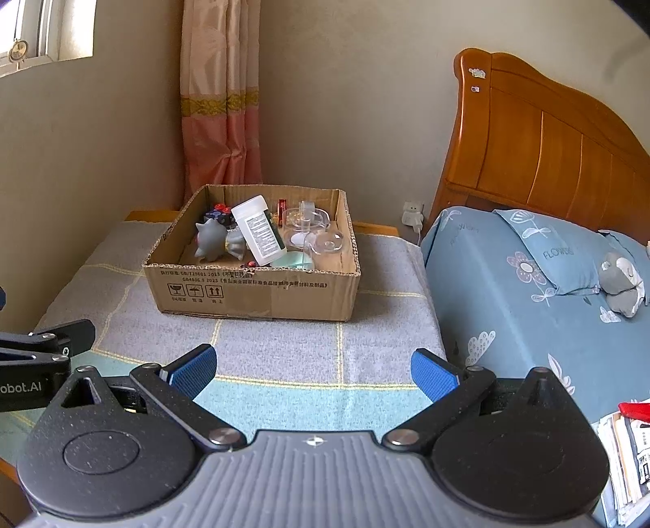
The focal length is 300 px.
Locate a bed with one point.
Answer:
[528,293]

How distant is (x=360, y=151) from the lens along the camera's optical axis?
3.548 ft

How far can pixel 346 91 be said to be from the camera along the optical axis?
3.070 ft

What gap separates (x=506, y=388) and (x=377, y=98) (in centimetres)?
111.9

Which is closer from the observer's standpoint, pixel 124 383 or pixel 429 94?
pixel 124 383

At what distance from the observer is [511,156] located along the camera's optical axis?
0.85 metres

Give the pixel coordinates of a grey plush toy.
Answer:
[622, 284]

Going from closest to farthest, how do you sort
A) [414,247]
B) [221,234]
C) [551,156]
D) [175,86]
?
1. [221,234]
2. [414,247]
3. [175,86]
4. [551,156]

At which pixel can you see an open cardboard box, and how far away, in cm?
(252, 291), 33.2 cm

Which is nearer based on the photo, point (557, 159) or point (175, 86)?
point (175, 86)

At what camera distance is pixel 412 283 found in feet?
1.47

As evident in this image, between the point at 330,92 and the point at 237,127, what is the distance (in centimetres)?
40.7

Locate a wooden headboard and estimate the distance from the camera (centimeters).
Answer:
[549,150], 82.2 centimeters

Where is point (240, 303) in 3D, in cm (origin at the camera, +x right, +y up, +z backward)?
(-8.6, -2.9, -34.4)

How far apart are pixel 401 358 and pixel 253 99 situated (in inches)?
32.49

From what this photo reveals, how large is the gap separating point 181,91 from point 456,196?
952mm

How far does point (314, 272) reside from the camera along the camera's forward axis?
0.32m

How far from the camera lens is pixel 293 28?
791 millimetres

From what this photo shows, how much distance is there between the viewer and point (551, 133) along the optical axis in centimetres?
79.2

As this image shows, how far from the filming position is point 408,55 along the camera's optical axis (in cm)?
82.6

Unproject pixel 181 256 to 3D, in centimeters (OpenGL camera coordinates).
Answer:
(-19.6, 3.2, -41.7)

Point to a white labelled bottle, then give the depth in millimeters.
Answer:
(260, 230), 363 millimeters
